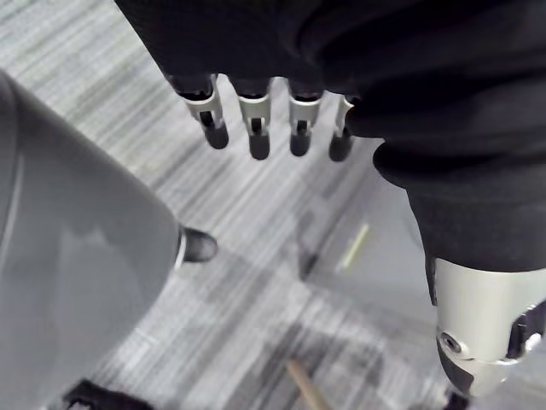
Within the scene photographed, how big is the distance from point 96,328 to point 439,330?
16.5cm

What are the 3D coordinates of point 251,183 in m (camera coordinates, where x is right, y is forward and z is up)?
(-0.066, 0.571, 0.066)

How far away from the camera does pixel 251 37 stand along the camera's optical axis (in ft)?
0.23

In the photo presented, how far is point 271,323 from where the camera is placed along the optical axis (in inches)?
21.44

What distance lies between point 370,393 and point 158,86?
825 mm

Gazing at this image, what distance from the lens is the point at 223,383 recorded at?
19.85 inches

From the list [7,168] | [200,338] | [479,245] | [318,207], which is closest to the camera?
[479,245]

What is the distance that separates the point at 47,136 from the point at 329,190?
555mm

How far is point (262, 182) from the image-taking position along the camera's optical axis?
1.898ft

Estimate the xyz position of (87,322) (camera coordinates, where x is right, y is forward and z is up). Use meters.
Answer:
(-0.101, 0.134, -0.057)

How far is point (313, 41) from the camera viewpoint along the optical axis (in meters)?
0.06

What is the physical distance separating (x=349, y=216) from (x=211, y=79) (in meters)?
0.51

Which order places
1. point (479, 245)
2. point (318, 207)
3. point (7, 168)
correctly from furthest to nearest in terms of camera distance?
point (318, 207)
point (7, 168)
point (479, 245)

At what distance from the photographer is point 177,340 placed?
0.49 metres

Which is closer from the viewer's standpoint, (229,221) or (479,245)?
(479,245)

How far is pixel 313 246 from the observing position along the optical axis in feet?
1.95

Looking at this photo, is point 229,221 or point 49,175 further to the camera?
point 229,221

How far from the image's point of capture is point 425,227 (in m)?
0.07

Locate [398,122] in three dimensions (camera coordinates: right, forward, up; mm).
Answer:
(25, 55, 19)

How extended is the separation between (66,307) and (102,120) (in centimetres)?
50.8

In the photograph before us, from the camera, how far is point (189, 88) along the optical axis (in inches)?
4.25

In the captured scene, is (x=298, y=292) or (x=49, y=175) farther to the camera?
(x=298, y=292)

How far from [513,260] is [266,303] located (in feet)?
1.74
